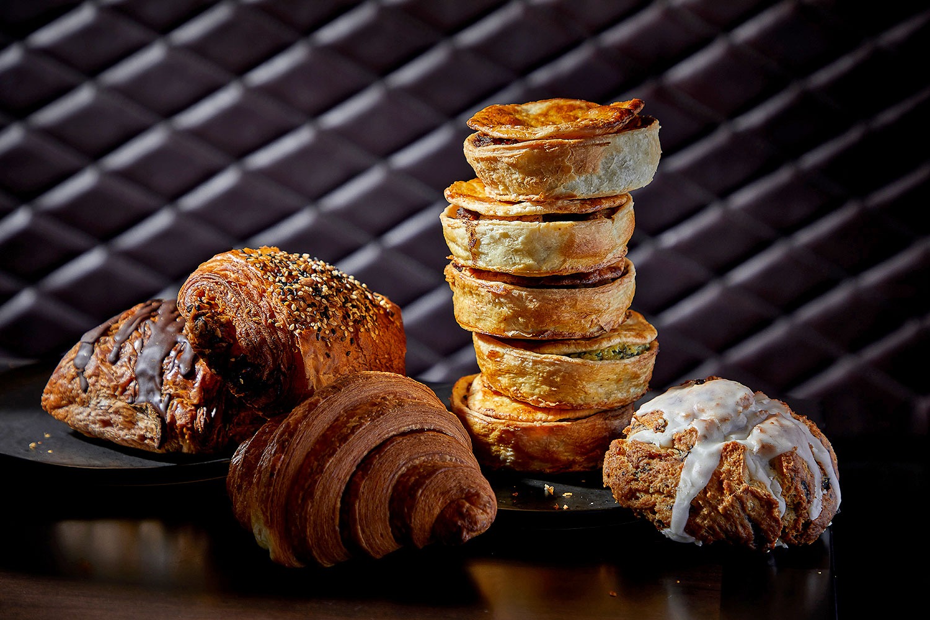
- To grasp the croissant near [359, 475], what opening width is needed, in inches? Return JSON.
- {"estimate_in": 3.9}
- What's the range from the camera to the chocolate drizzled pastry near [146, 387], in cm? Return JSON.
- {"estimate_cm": 63.4}
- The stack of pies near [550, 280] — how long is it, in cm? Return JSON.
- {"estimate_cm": 16.1}
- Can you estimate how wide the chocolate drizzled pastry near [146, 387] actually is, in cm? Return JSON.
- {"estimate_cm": 7.0}
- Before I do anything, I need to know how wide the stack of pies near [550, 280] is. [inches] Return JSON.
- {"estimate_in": 3.2}
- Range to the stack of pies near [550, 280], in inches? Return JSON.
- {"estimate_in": 23.6}
